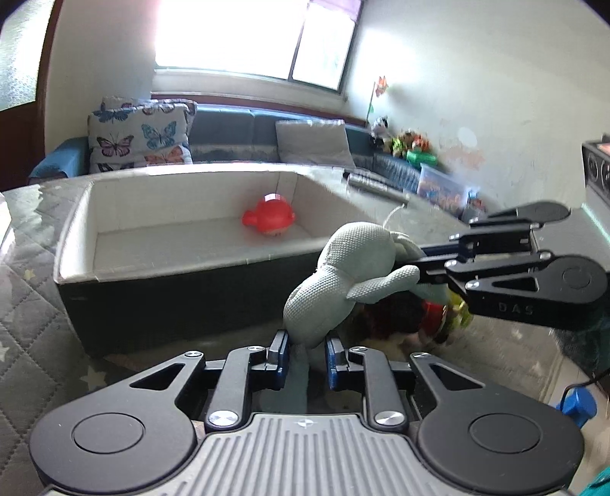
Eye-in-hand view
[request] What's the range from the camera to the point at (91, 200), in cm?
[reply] about 24.1 cm
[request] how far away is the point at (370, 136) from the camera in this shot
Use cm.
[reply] about 236.2 cm
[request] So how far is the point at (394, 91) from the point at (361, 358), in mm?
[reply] about 2821 mm
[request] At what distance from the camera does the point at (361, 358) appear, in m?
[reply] about 0.100 m
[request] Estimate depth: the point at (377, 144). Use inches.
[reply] about 93.2 in
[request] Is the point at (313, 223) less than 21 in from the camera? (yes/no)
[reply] yes
